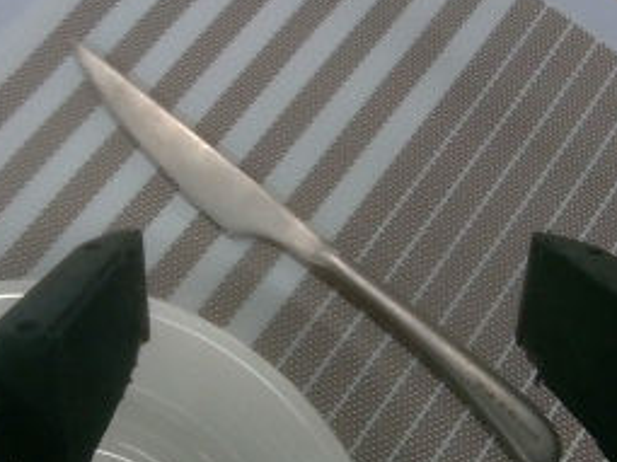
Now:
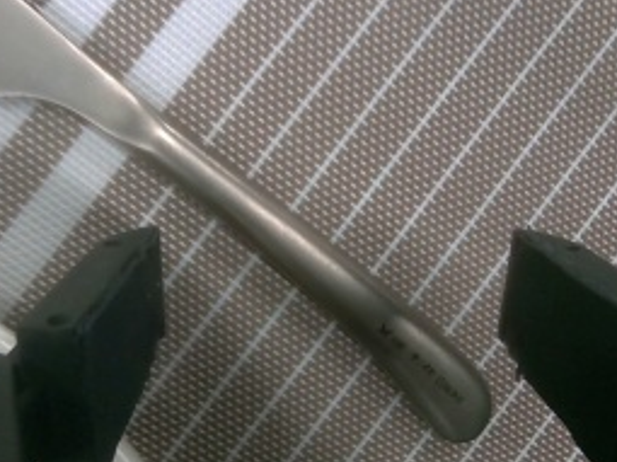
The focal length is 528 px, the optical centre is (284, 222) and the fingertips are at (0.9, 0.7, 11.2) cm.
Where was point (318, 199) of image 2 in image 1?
[427, 298]
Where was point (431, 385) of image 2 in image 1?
[515, 427]
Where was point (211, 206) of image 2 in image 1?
[361, 302]
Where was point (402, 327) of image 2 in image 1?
[491, 385]
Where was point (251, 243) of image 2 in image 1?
[387, 327]
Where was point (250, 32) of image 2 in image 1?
[382, 196]
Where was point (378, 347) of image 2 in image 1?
[475, 399]
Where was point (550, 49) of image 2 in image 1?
[579, 189]
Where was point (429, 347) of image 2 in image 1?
[511, 399]
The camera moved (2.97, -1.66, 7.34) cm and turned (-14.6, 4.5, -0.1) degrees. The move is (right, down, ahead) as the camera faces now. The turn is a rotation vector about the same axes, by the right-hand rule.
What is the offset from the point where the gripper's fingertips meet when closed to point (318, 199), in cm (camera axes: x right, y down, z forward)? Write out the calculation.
In image 1: (427, 298)
Lens distortion: small
With the camera's turn undone = (427, 298) rotated by (14.6, -4.5, 0.1) degrees = (383, 163)
Shift in x = 383 - 318 = 65 px
Pixels from centre = 383 - 284 = 99 px
Depth = (focal length × move right - pixels from centre × move ahead) / shift = (528 × 2.97 - 99 × 7.34) / 65 = (1568.16 - 726.66) / 65 = 841.5 / 65 = 12.9 cm
Right of the camera = (x - centre x) × depth / focal length = (318 - 284) × 12.9 / 528 = 0.8 cm
Down from the camera = (y - centre y) × depth / focal length = (199 - 222) × 12.9 / 528 = -0.6 cm
Offset = (right, down, depth) - fingertips = (0.8, -0.6, 12.9) - (0.9, 0.7, 11.2) = (-0.1, -1.3, 1.7) cm
Would the fingertips close on that exact spot? no
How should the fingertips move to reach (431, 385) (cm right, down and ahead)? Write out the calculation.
In image 1: (515, 427)
Lens distortion: small
With the camera's turn undone = (515, 427) rotated by (14.6, -4.5, 0.1) degrees = (455, 280)
Shift in y = 280 - 385 = -105 px
Pixels from centre = 280 - 222 = 58 px
Depth = (focal length × move down - pixels from centre × move ahead) / shift = (528 × (-1.66) - 58 × 7.34) / (-105) = (-876.48 - 425.72) / (-105) = -1302.2 / (-105) = 12.4 cm
Right of the camera = (x - centre x) × depth / focal length = (431 - 284) × 12.4 / 528 = 3.5 cm
Down from the camera = (y - centre y) × depth / focal length = (385 - 222) × 12.4 / 528 = 3.8 cm
Offset = (right, down, depth) - fingertips = (3.5, 3.8, 12.4) - (0.9, 0.7, 11.2) = (2.6, 3.1, 1.2) cm
Would the fingertips close on that exact spot? no
